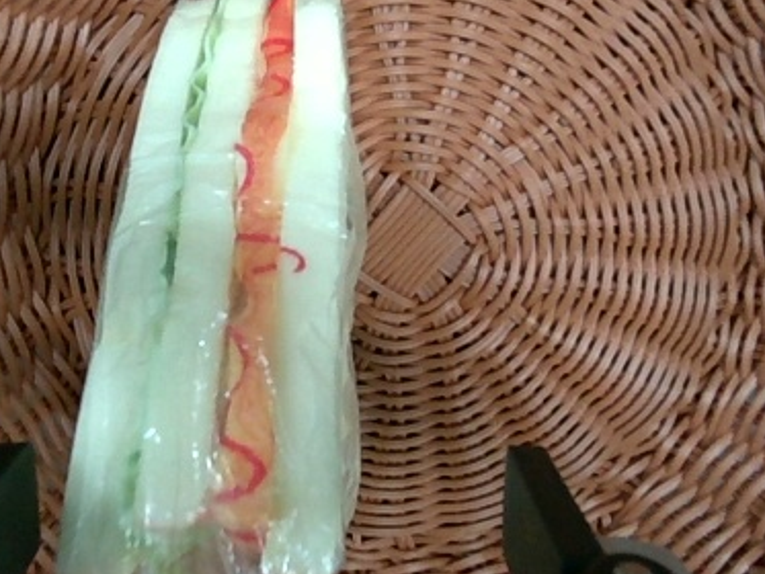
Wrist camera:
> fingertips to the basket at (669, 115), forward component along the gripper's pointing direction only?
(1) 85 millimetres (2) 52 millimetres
1
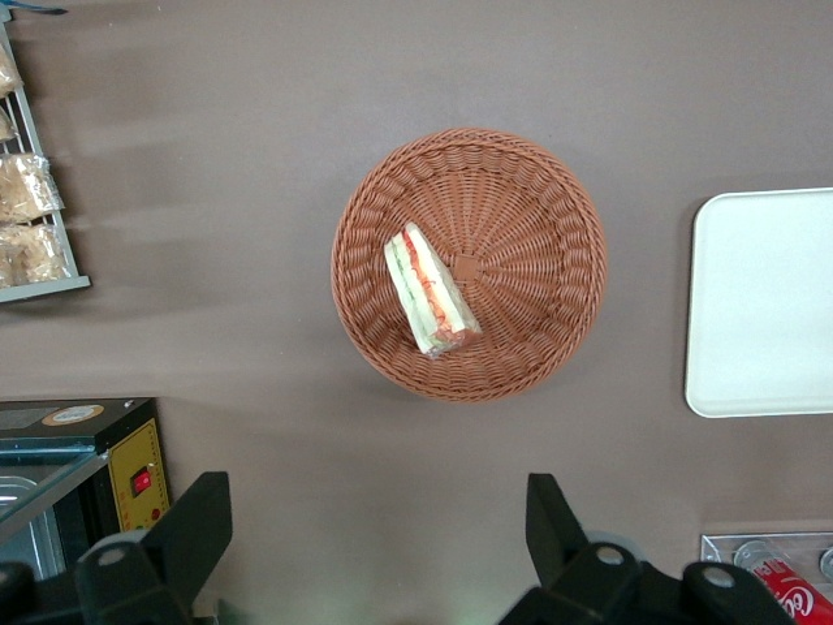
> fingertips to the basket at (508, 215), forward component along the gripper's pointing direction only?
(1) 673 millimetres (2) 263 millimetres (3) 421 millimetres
3
